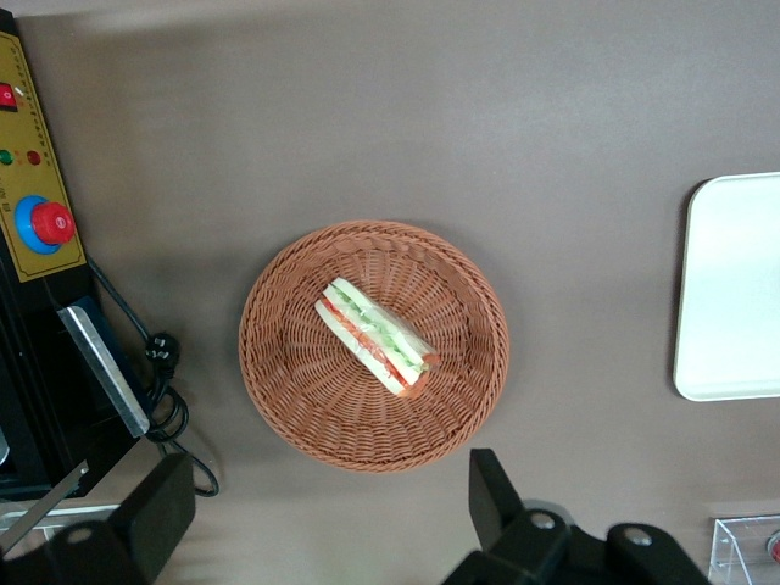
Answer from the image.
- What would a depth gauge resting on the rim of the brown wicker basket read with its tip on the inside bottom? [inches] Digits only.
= 1.7
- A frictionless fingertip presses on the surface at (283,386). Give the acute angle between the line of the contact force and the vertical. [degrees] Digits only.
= 55
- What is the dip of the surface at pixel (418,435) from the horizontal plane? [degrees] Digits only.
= 51
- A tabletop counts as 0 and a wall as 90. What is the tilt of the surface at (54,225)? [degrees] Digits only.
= 89
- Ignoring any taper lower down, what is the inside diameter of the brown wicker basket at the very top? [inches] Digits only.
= 10.8
